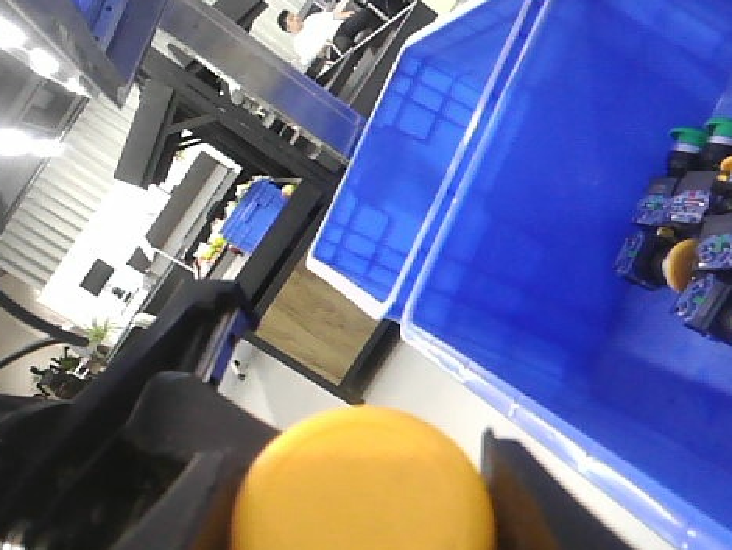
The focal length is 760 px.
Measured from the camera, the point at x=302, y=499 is 10.6 centimeters away.
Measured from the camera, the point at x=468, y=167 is 61.8 centimeters away.
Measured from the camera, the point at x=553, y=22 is 57.1 centimeters away.
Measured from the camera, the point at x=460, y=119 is 101.7 centimeters away.
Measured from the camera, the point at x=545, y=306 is 59.5 centimeters away.
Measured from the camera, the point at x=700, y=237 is 52.4 centimeters away.
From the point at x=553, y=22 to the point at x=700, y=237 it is 18.7 centimeters.
